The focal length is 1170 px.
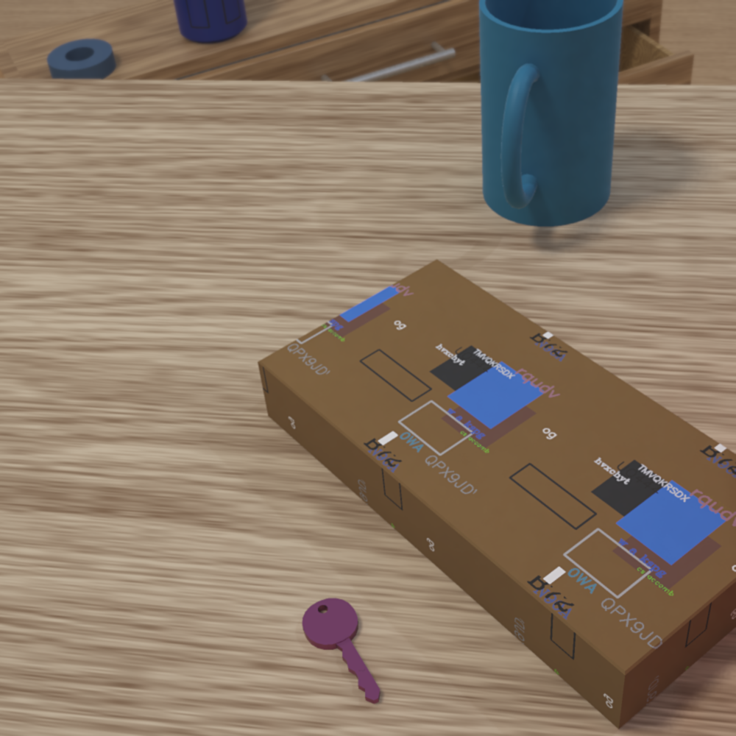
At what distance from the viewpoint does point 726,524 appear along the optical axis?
437mm

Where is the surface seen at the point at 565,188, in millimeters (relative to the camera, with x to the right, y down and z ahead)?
(105, -96, 627)

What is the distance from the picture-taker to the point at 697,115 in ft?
2.343

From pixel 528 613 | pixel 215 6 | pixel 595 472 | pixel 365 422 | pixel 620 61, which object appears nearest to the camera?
pixel 528 613

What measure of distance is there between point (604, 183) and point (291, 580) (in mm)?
296

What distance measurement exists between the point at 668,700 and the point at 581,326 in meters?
0.209

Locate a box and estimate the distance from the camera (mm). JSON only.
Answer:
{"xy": [524, 479], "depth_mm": 462}

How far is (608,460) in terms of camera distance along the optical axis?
18.33 inches

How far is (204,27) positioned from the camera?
1.296 meters

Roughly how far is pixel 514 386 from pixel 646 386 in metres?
0.080

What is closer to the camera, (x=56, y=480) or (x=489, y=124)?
(x=56, y=480)

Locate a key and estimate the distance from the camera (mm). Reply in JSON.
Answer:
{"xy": [340, 637], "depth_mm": 453}

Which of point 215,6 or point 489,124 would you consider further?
point 215,6

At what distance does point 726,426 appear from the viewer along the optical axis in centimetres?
52.3

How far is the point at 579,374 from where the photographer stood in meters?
0.503

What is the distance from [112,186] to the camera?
70.9cm

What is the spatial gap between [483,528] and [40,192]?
0.396 metres

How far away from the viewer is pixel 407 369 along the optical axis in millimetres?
515

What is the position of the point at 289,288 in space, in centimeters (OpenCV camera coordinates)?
(-4.1, -4.2, 62.1)
